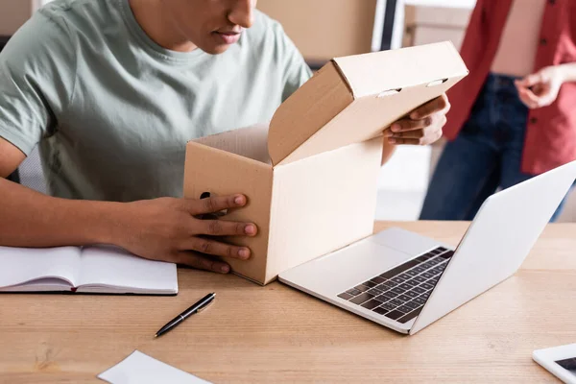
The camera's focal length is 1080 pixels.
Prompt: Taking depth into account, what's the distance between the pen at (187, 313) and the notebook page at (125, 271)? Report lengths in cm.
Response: Approx. 14.4 centimetres.

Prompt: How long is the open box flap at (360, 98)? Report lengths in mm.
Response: Approx. 275 millimetres.

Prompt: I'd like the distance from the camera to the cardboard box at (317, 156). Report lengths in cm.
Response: Approx. 152.6 centimetres.

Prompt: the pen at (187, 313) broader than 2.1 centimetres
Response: No.

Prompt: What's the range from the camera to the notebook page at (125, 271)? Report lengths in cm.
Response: Approx. 151.3 centimetres.

